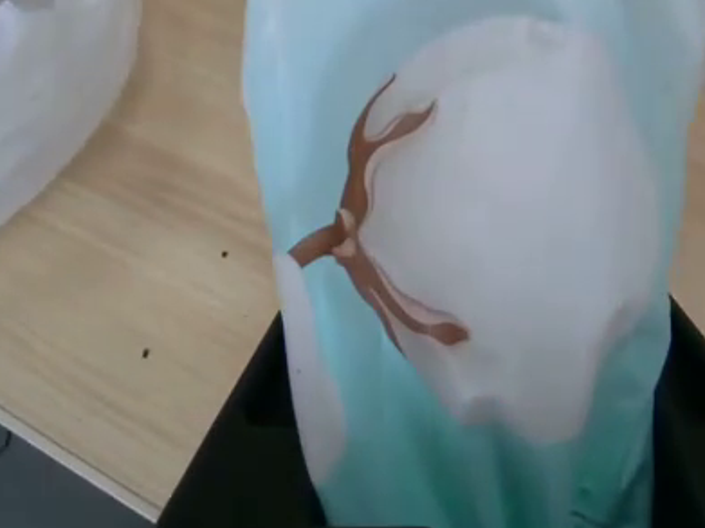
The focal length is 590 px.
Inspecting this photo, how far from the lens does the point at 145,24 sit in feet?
1.215

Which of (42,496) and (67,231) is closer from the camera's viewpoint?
(67,231)

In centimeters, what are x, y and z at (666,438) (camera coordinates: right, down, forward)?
(4.1, 2.3, 7.1)

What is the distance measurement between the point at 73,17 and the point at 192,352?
164 mm

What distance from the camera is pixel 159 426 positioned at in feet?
0.813

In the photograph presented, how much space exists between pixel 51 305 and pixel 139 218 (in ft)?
0.177

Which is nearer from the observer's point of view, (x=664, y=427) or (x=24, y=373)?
(x=664, y=427)

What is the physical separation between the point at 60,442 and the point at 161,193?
12.1 cm

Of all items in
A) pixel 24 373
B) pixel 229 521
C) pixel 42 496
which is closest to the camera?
pixel 229 521

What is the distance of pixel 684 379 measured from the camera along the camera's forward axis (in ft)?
0.264

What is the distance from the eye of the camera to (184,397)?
252 millimetres

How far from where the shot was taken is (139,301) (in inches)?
10.84

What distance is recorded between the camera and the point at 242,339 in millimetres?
261

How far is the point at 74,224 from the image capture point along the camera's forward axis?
30.0 cm

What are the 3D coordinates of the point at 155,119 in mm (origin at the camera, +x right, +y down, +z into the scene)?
(-102, -76, 329)

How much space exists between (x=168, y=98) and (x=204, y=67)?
29 mm

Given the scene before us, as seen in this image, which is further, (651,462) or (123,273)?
(123,273)

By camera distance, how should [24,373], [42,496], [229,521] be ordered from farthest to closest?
[42,496], [24,373], [229,521]

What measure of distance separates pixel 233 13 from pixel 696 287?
30.5 cm

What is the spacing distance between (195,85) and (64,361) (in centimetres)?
16.3

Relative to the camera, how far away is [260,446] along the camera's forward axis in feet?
0.257

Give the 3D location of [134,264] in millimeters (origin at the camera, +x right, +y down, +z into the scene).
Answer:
(-98, 0, 286)

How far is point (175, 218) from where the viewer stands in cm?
29.6
